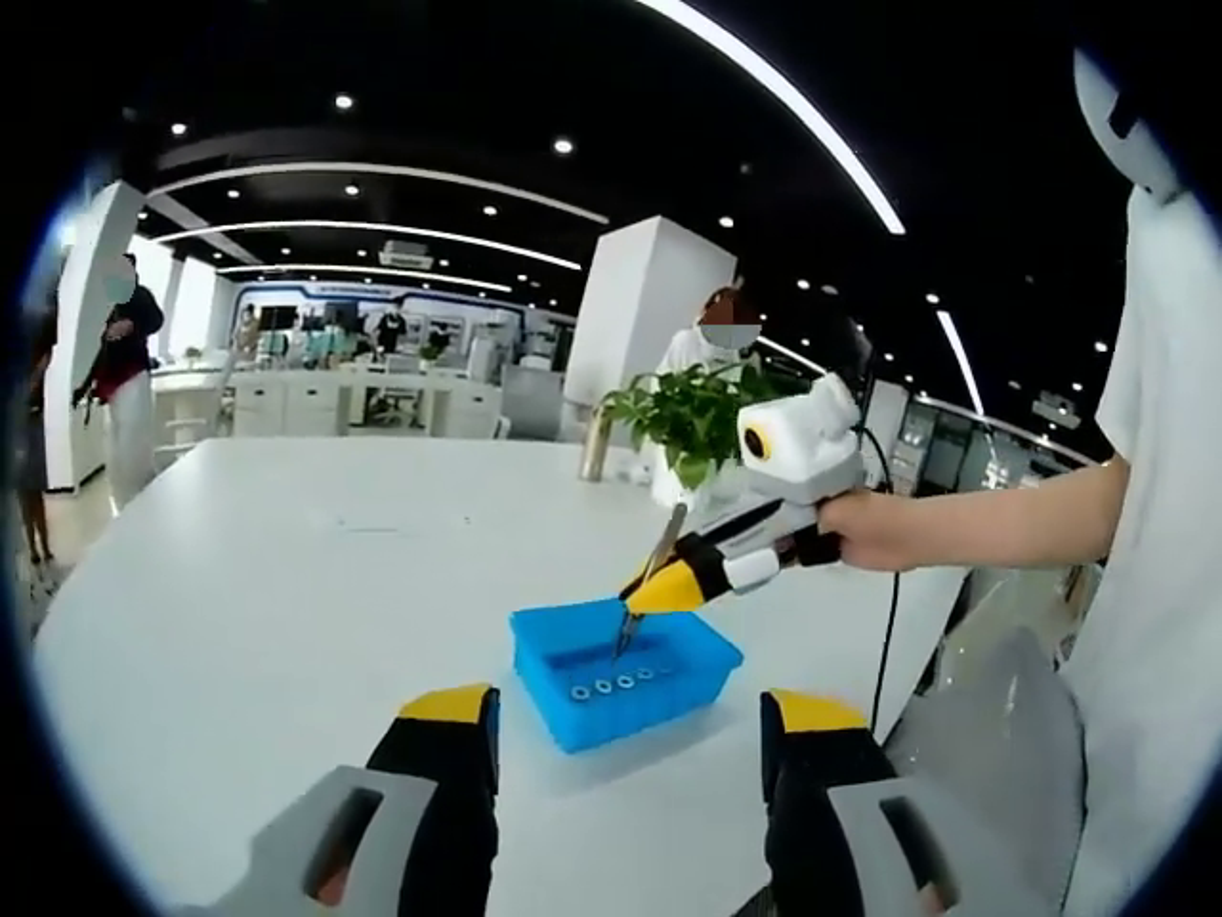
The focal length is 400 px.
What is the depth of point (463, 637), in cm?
34.0
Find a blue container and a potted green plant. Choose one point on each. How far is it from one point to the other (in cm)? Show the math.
Blue container: at (562, 669), depth ~ 32.8 cm
Potted green plant: at (684, 411), depth ~ 74.0 cm
Difference across the image ~ 34.8 cm
Depth difference = 74.0 - 32.8 = 41.2 cm
Distance = sqrt(difference across the image**2 + depth difference**2) = sqrt(34.8**2 + 41.2**2) = 53.9 cm
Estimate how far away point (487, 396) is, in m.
2.564
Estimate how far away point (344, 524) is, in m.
0.463
